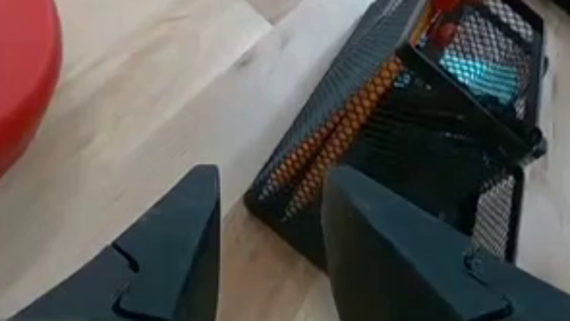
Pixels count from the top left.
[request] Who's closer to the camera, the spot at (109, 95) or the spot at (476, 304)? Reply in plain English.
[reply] In this photo, of the spot at (109, 95) and the spot at (476, 304), the one closer to the camera is the spot at (476, 304).
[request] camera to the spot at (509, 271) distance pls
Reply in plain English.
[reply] In this image, the depth of the spot at (509, 271) is roughly 0.073m.
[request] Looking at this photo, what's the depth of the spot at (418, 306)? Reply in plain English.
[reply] The depth of the spot at (418, 306) is 0.073m.
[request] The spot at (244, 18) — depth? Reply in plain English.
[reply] The spot at (244, 18) lies at roughly 0.331m from the camera.
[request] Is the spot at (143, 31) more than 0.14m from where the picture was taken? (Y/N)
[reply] Y
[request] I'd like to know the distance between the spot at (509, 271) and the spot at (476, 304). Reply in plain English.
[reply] In the real scene, the spot at (509, 271) and the spot at (476, 304) are separated by 0.009m, point to point.
